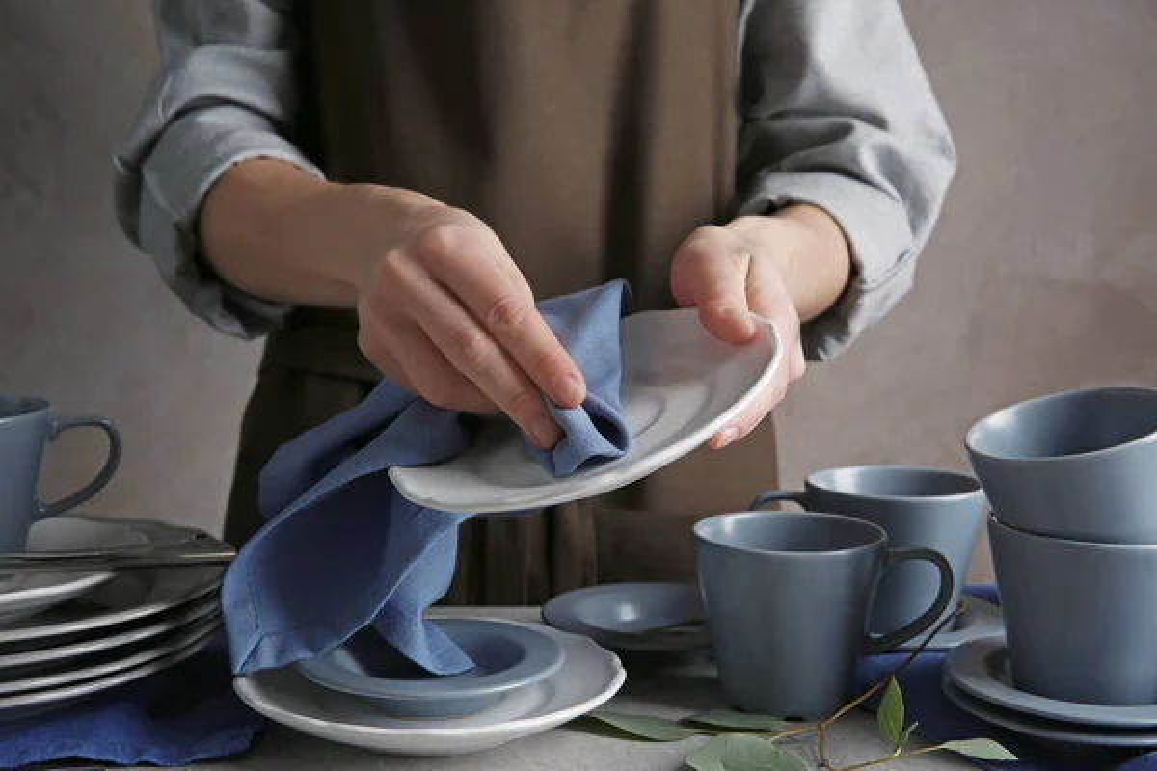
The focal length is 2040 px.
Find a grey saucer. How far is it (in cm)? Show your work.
Location: (430, 691)
Endpoints: (301, 673), (562, 658)
Apparent size = √((562 - 301)² + (673 - 658)²) = 261 px
Actual size ≈ 13.3 cm
Depth = focal length · actual size / apparent size = 2040 · 13.3 / 261 = 104.0 cm
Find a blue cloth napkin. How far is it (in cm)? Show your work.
Location: (376, 529)
Endpoints: (230, 644), (627, 301)
Apparent size = √((627 - 230)² + (644 - 301)²) = 525 px
Actual size ≈ 27.0 cm
Depth = focal length · actual size / apparent size = 2040 · 27.0 / 525 = 104.9 cm
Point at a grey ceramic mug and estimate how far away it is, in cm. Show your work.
Location: (797, 606)
Endpoints: (710, 633), (943, 558)
Apparent size = √((943 - 710)² + (633 - 558)²) = 245 px
Actual size ≈ 12.7 cm
Depth = focal length · actual size / apparent size = 2040 · 12.7 / 245 = 105.7 cm
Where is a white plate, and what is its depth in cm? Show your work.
Location: (652, 405)
Endpoints: (413, 502), (780, 340)
Apparent size = √((780 - 413)² + (502 - 340)²) = 401 px
Actual size ≈ 19.9 cm
Depth = focal length · actual size / apparent size = 2040 · 19.9 / 401 = 101.2 cm
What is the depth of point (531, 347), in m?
1.000
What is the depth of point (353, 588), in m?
1.049
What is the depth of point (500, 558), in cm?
136.9
